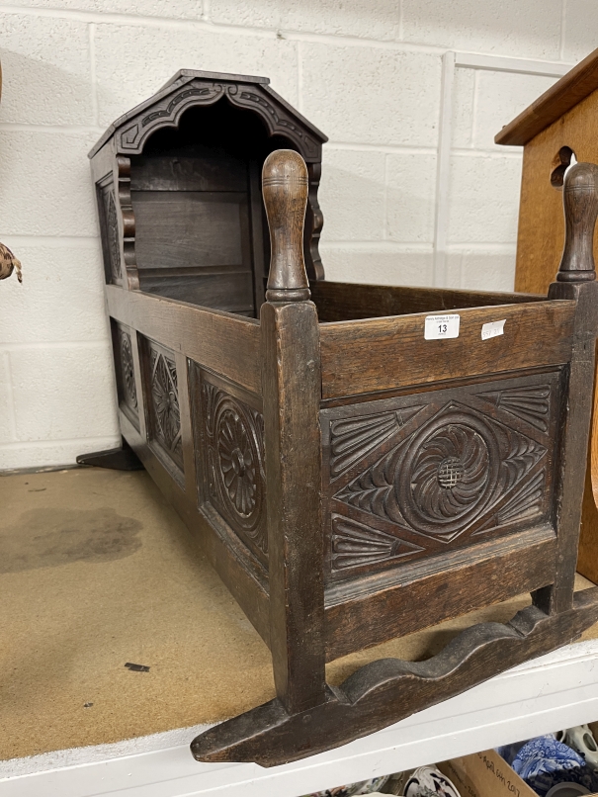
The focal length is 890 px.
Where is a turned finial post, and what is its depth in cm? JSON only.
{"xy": [286, 224], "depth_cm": 101.0}
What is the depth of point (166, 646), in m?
1.365
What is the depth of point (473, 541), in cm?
125.5
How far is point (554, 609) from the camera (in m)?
1.325
